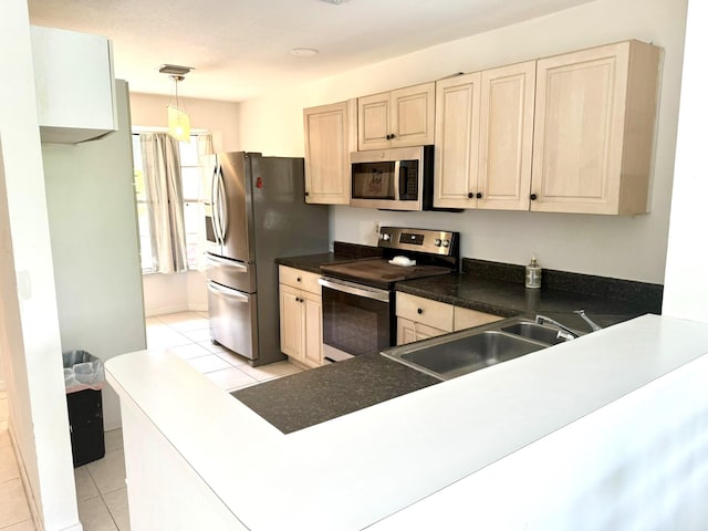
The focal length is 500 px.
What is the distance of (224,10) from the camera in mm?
2596

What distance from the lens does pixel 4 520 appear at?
225 cm

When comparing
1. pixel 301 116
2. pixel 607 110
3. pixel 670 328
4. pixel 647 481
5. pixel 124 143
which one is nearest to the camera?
pixel 647 481

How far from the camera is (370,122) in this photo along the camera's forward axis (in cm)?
348

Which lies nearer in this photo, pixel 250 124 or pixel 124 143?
pixel 124 143

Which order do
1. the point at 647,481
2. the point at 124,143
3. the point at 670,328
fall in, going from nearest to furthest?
the point at 647,481 < the point at 670,328 < the point at 124,143

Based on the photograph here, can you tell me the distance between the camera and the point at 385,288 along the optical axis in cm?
300

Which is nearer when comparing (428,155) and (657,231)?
(657,231)

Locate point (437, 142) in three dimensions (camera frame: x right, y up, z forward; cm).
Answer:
(50, 74, 301)

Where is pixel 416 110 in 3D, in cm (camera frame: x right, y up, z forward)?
(39, 97, 312)

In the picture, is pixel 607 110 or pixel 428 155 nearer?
pixel 607 110

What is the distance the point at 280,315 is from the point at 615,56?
298cm

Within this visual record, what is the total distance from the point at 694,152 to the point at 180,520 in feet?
4.88

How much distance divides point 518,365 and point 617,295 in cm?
180

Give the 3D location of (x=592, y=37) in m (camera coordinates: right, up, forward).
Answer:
(1.22, 1.17, 2.55)

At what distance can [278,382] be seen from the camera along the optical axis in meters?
1.50

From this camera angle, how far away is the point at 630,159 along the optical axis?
7.32 ft

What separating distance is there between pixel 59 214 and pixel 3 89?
1.26 metres

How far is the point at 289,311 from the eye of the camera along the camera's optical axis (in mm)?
4066

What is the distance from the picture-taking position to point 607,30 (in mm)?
2490

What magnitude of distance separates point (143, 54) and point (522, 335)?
123 inches

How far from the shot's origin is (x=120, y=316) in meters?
3.03

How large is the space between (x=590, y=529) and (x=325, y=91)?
158 inches
